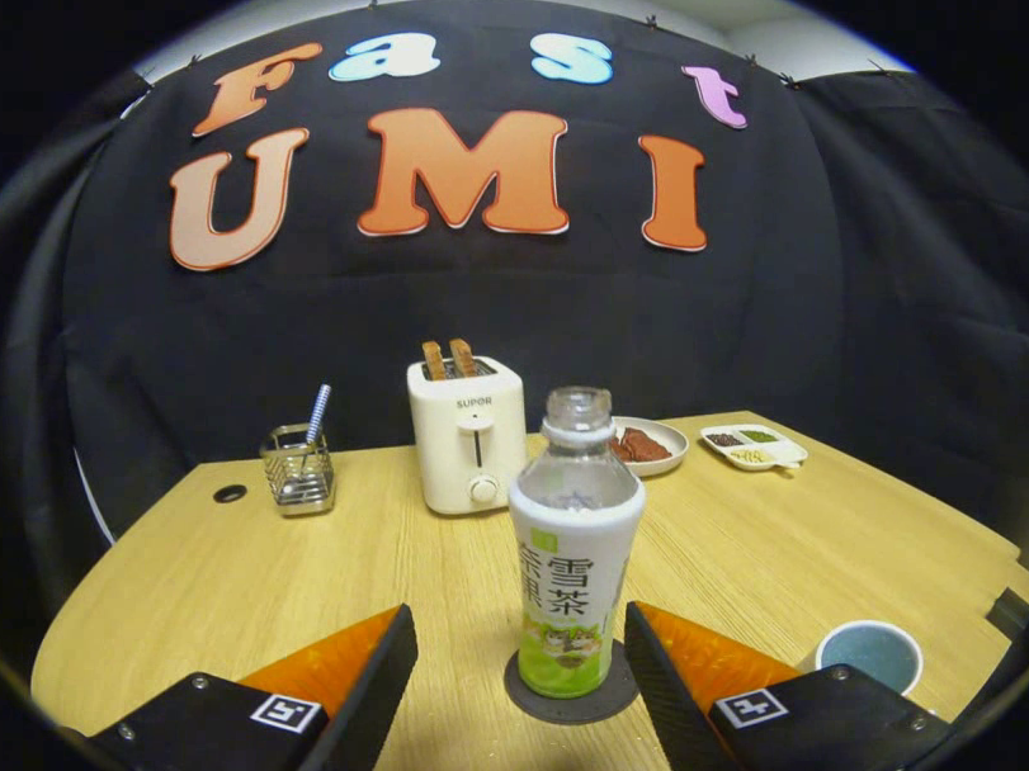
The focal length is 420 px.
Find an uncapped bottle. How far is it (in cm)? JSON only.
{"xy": [575, 540], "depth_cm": 15.7}
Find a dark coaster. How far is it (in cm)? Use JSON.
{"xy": [575, 703], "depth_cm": 22.2}
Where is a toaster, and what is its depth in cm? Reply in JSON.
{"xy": [467, 436], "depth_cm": 43.0}
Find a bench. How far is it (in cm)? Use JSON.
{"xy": [232, 591], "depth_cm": 30.9}
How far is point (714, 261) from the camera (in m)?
0.711
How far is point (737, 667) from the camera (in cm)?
9.0
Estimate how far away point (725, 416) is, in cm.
81.3
